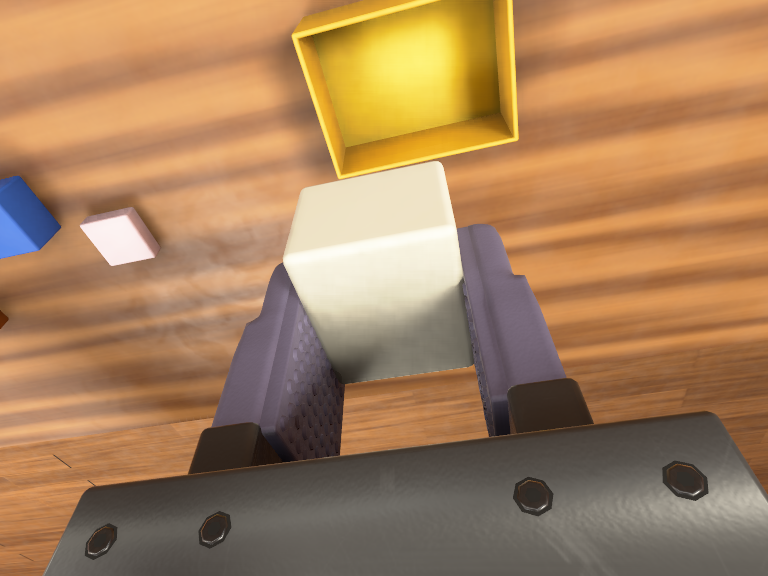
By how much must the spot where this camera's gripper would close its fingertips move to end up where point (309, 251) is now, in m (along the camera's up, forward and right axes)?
(0.010, -0.033, -0.019)

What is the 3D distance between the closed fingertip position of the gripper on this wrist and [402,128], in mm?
215

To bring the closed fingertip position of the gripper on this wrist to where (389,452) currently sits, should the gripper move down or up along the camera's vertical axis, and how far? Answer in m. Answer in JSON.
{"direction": "down", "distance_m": 0.022}

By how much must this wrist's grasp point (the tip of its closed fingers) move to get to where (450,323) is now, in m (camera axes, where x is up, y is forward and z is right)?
(-0.007, -0.021, 0.013)

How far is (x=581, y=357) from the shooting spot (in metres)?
0.475

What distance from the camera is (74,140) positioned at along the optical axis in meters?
0.325

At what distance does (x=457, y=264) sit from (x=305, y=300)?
0.116 feet

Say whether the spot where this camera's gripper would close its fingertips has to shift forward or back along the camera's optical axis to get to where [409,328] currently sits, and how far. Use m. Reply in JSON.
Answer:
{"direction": "back", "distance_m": 0.020}

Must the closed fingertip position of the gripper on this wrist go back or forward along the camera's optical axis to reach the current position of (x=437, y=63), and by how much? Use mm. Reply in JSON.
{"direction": "forward", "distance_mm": 157}

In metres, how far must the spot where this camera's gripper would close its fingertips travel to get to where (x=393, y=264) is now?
0.033

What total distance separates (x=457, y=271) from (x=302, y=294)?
1.38 inches

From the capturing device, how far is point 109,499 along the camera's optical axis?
71mm

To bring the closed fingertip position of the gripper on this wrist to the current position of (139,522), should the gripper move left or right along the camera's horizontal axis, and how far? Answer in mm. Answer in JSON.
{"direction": "left", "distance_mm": 39}

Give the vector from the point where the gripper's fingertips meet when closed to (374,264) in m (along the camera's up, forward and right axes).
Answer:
(0.007, -0.033, -0.005)

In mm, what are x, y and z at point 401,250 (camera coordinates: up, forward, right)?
(8, 96, 4)

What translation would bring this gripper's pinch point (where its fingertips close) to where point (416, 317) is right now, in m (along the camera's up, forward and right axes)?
(-0.005, -0.022, 0.005)

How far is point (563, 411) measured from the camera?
0.071 metres

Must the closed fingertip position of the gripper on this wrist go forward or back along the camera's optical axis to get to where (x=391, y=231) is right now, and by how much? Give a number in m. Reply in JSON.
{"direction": "back", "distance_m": 0.035}

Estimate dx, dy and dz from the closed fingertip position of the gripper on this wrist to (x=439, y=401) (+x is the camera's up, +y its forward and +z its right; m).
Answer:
(-0.434, 1.634, 0.210)

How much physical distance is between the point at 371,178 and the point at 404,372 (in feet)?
0.169
